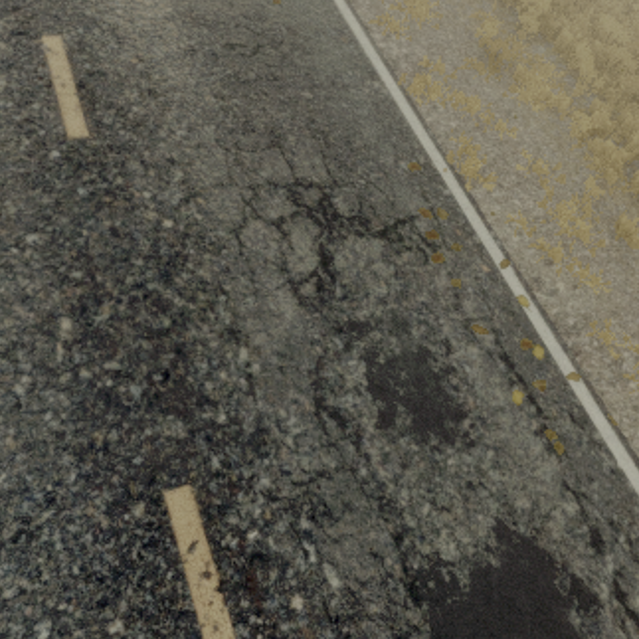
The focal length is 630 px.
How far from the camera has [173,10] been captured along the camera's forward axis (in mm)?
7549

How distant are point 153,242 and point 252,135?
1.75m

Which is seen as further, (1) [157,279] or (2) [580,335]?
(2) [580,335]

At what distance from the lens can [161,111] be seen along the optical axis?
6.57 metres

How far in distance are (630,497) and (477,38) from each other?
7.02 meters

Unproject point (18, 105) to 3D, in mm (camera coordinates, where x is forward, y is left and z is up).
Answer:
(6243, 2704, 1974)

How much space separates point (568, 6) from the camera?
10.0 m

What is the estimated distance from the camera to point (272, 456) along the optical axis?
4763 millimetres

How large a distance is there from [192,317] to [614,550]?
3878 millimetres

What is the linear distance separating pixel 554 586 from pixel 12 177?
18.1 feet

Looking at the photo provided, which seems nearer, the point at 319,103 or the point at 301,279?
the point at 301,279

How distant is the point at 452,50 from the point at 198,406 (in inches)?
260

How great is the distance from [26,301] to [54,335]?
0.37m

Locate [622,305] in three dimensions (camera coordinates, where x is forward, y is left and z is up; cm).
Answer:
(665, -338, 16)

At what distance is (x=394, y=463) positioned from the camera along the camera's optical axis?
16.0 ft

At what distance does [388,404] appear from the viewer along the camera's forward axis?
204 inches

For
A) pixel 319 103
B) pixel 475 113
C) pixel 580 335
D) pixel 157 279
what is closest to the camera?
pixel 157 279

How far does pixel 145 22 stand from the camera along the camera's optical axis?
288 inches

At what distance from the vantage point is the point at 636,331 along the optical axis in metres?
6.47

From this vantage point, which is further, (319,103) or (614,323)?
(319,103)

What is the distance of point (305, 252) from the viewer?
5915mm

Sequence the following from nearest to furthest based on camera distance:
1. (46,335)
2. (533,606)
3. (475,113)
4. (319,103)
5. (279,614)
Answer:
1. (279,614)
2. (533,606)
3. (46,335)
4. (319,103)
5. (475,113)

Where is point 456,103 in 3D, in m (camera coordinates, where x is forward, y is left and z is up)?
(7.97, -1.79, 2.80)
